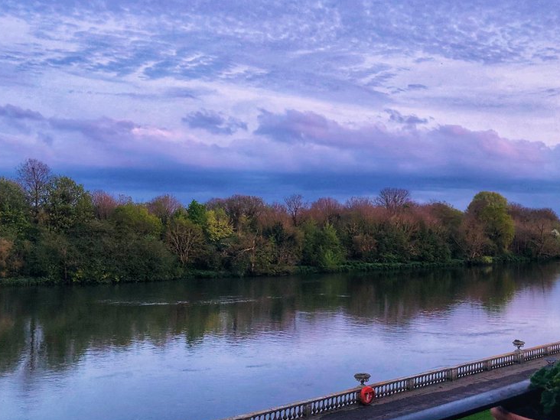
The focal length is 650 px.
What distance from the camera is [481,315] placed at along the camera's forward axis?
3892cm

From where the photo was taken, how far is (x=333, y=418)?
17.8m

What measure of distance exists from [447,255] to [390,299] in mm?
30839

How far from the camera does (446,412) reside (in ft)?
6.91

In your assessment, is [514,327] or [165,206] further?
[165,206]

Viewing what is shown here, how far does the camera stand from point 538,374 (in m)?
2.65

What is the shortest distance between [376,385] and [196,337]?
562 inches

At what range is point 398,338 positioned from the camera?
32.1 meters

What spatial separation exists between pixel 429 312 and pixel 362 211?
1396 inches

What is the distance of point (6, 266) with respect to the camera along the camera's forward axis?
52888 mm

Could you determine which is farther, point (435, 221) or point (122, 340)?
point (435, 221)

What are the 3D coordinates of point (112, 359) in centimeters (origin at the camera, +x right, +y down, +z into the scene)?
(-685, 615, 2778)

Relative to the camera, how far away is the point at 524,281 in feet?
194

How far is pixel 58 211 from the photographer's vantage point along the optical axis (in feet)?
195

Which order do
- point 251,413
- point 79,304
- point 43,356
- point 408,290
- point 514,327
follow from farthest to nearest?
point 408,290
point 79,304
point 514,327
point 43,356
point 251,413

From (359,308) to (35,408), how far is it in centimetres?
2386

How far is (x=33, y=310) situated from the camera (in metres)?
40.7

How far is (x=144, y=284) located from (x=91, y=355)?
26247 mm

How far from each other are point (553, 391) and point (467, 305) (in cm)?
4262

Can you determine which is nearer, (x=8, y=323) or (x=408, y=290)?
(x=8, y=323)

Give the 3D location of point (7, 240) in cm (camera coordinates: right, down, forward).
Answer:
(-2109, 235, 5277)

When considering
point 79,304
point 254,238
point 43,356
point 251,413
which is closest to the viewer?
point 251,413

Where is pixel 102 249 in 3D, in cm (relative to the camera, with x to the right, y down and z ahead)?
(-1457, 321, 5566)
